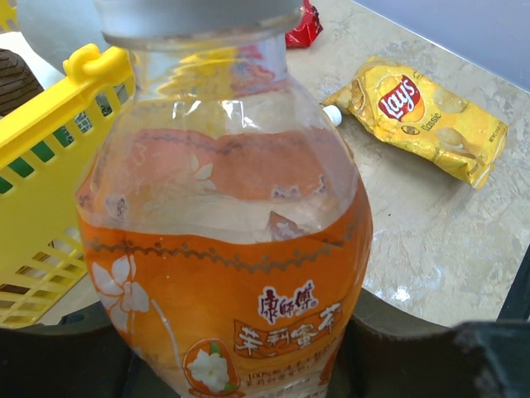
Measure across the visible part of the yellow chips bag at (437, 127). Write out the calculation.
Actual span ≈ 21.8 cm
Edges: (353, 80), (493, 159)
Span in the image = √((493 − 353)² + (159 − 80)²) = 161 px
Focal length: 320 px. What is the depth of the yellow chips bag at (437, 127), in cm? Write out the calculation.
Depth = focal length × actual span / span in the image = 320 × 21.8 / 161 = 43.3 cm
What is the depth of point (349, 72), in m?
0.527
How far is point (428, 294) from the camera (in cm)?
37.6
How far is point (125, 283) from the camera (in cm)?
5.9
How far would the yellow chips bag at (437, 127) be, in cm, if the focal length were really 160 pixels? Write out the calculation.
Depth = focal length × actual span / span in the image = 160 × 21.8 / 161 = 21.7 cm
